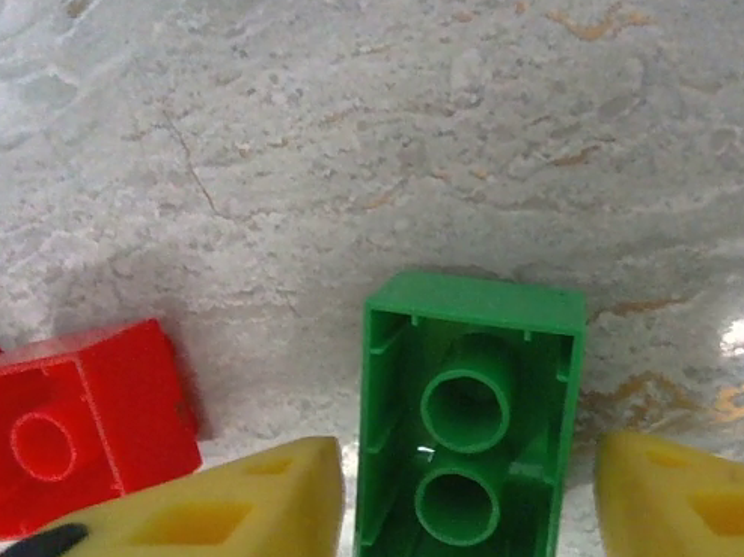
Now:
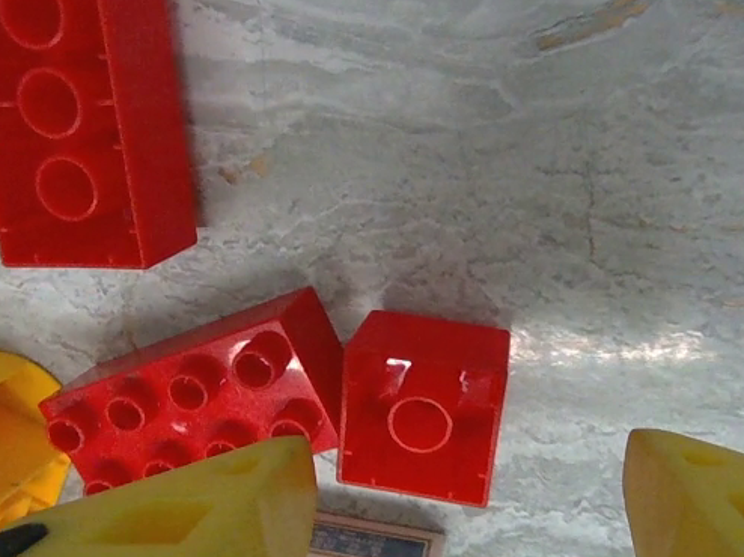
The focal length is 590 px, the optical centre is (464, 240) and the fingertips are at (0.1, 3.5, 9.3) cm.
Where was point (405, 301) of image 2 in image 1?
[75, 325]
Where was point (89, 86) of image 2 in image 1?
out of view
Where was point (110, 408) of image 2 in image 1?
out of view
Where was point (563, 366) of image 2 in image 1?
[244, 341]
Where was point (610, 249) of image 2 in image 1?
[227, 193]
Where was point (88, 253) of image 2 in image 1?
out of view
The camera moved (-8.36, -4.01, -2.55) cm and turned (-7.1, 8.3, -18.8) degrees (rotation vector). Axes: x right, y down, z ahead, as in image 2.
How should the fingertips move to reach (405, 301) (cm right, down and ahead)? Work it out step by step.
Match in image 1: (75, 325)
Lens distortion: small
Without the rotation = (75, 325) rotated by (7.1, -8.3, 18.8) degrees = (-57, 98)
Parallax in x = -57 − 405 = -462 px
Pixels from centre = -57 − 464 = -521 px
Depth = (focal length × move right − pixels from centre × move ahead) ÷ parallax = (590 × (-8.36) − (-521) × (-2.55)) ÷ (-462) = (-4932.4 − 1328.55) ÷ (-462) = -6260.95 ÷ (-462) = 13.6 cm
Right of the camera = (x − centre x) × depth ÷ focal length = (405 − 464) × 13.6 ÷ 590 = -1.4 cm
Down from the camera = (y − centre y) × depth ÷ focal length = (301 − 240) × 13.6 ÷ 590 = 1.4 cm
From the fingertips = (right, down, depth) − fingertips = (-1.4, 1.4, 13.6) − (0.1, 3.5, 9.3) = (-1.5, -2.1, 4.3) cm
Between the fingers? no
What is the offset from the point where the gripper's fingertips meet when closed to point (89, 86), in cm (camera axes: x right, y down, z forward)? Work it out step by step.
Match in image 1: out of view, so can't triangulate
Depth by eye ≈ 10.7 cm
Right of the camera = (x − centre x) × depth ÷ focal length = (89 − 464) × 10.7 ÷ 590 = -6.8 cm
Down from the camera = (y − centre y) × depth ÷ focal length = (86 − 240) × 10.7 ÷ 590 = -2.8 cm
From the fingertips = (right, down, depth) − fingertips = (-6.8, -2.8, 10.7) − (0.1, 3.5, 9.3) = (-6.9, -6.3, 1.4) cm
Between the fingers? no
